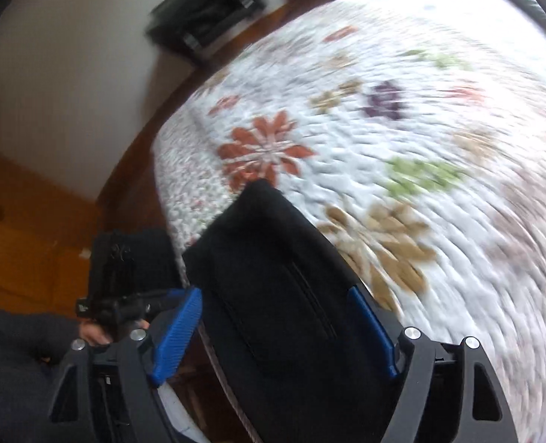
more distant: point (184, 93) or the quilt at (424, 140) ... point (184, 93)
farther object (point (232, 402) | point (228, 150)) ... point (228, 150)
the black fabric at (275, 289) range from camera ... 0.222 m
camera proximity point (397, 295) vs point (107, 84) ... point (397, 295)
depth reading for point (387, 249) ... 0.203 m
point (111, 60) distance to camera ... 1.177 m
